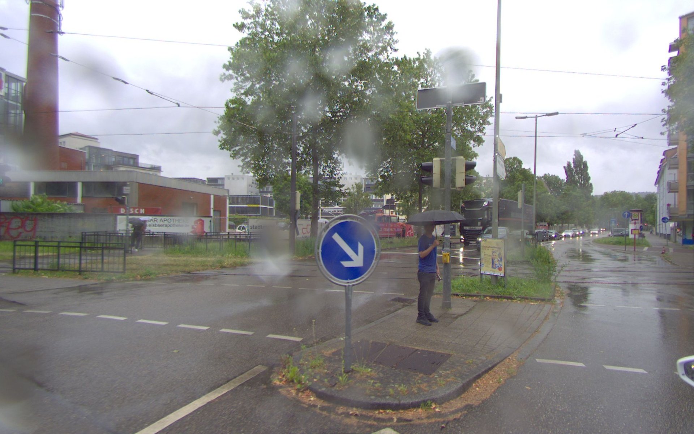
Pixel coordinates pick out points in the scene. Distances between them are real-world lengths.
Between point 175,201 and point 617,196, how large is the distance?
37817 millimetres

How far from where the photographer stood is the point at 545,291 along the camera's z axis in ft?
27.6

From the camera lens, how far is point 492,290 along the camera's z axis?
8297 mm

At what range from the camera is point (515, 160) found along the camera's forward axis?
240 feet

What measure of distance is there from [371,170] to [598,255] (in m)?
20.6

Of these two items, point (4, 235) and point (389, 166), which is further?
point (389, 166)

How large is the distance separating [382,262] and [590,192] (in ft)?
112

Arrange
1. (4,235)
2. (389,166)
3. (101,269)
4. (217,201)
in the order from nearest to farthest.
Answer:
1. (101,269)
2. (4,235)
3. (389,166)
4. (217,201)

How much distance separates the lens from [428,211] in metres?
48.9

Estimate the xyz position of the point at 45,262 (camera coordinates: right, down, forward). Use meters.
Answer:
(-9.23, 1.26, 10.80)

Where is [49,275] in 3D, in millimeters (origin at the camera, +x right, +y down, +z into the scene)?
(-8510, 1521, 10082)

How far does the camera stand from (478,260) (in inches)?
351

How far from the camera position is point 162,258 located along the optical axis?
554 inches

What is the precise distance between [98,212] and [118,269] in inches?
563

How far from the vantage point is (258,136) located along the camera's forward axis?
2104 centimetres

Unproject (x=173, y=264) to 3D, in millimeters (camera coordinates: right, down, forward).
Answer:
(-6166, 1526, 12475)

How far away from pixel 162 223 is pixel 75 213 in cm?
470

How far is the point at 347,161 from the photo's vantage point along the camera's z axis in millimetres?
24862

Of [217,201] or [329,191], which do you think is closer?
[329,191]

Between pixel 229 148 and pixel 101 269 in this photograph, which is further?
pixel 229 148

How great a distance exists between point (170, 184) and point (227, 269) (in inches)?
817

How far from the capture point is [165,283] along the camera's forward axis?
437 inches

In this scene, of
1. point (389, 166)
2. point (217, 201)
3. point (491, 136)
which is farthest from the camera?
point (217, 201)
